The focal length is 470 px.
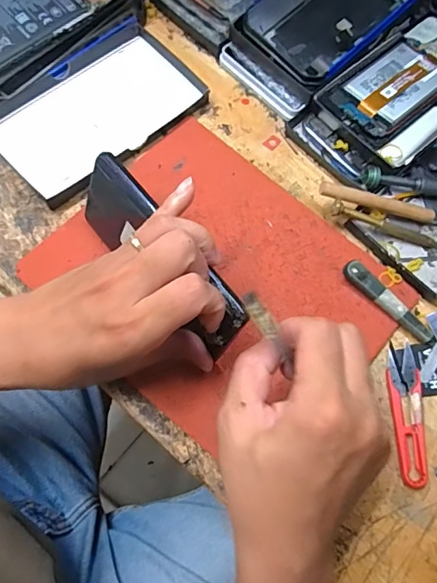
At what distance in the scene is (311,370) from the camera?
233 millimetres

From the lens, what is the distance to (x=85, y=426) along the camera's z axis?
545 mm

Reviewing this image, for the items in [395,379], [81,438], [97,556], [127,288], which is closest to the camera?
[127,288]

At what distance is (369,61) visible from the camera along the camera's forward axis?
0.417 m

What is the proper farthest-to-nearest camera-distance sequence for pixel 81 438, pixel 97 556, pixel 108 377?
pixel 81 438 > pixel 97 556 > pixel 108 377

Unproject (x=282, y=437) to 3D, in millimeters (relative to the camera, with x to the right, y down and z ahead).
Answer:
(31, 71, 229)

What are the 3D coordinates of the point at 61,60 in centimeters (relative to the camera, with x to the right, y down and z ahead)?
(-14.1, -20.8, 42.6)

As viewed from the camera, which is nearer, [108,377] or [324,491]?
[324,491]

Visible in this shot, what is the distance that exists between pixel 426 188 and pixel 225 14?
23.5 cm

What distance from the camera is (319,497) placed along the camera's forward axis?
0.227 metres

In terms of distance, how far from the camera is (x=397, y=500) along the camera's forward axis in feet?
1.080

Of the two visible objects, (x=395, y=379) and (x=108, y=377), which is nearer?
(x=108, y=377)

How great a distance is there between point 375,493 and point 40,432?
0.354 meters

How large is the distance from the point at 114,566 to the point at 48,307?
0.290 m

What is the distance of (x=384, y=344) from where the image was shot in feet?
1.192

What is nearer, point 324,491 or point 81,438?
point 324,491

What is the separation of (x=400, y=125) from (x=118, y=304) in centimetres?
28.7

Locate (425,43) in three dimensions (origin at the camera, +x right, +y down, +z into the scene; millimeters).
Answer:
(190, -227, 421)

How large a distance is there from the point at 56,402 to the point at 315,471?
385 mm

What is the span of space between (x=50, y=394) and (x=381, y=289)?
377 millimetres

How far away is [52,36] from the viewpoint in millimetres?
416

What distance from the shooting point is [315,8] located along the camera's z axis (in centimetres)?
42.2

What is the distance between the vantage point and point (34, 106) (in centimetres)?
42.4
